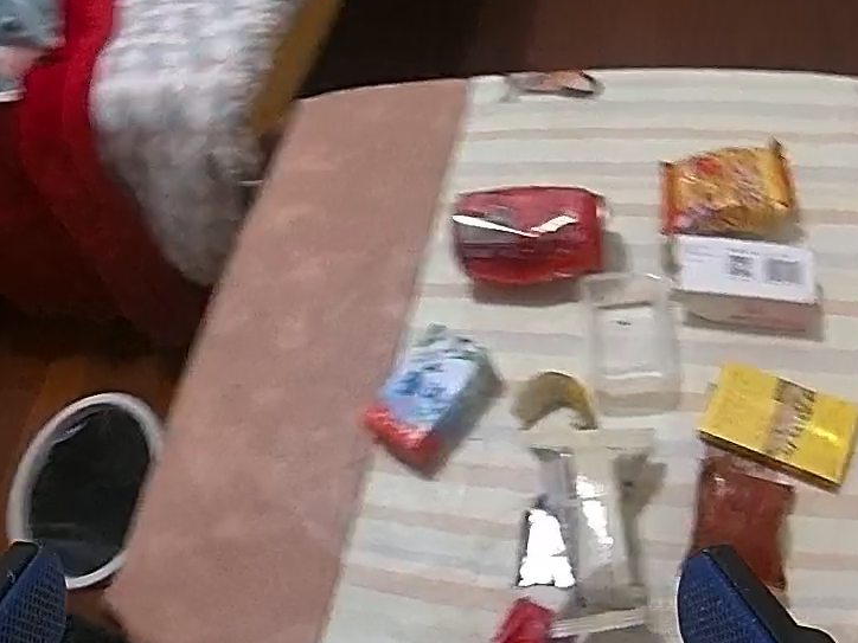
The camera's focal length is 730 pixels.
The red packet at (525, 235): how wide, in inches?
2.9 inches
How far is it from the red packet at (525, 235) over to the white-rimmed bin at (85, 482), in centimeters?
71.3 centimeters
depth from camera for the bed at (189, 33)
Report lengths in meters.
0.848 meters
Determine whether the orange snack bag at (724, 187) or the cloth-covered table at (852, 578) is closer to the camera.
the cloth-covered table
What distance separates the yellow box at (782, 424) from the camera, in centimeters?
40.7 centimeters
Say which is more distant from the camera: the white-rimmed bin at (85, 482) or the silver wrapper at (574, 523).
the white-rimmed bin
